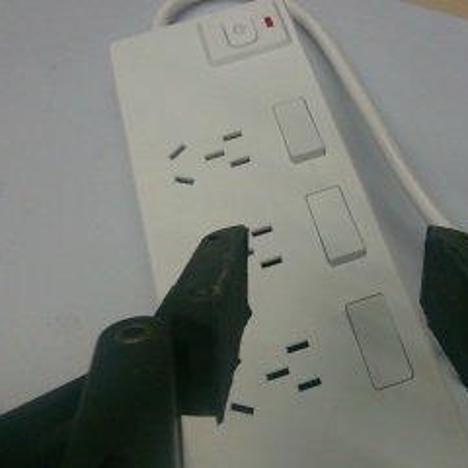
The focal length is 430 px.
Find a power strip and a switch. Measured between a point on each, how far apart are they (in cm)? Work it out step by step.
Power strip: pixel (340, 400), depth ≈ 13.5 cm
Switch: pixel (299, 131), depth ≈ 17.2 cm
Difference in the image plane ≈ 9.6 cm
Depth difference = 17.2 - 13.5 = 3.7 cm
Total distance = √(difference in the image plane² + depth difference²) = √(9.6² + 3.7²) = 10.3 cm
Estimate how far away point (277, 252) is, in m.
0.155
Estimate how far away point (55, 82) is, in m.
0.222
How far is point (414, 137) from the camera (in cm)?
19.6
